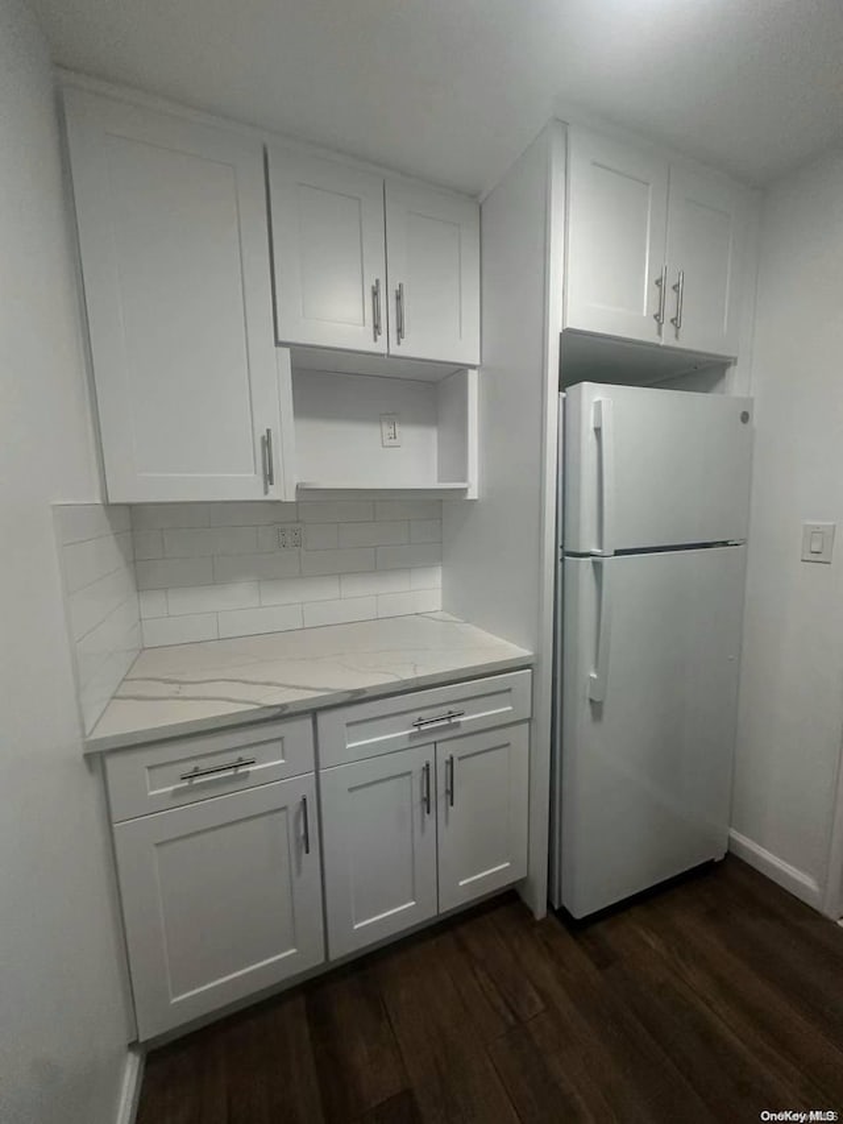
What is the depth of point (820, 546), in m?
1.449
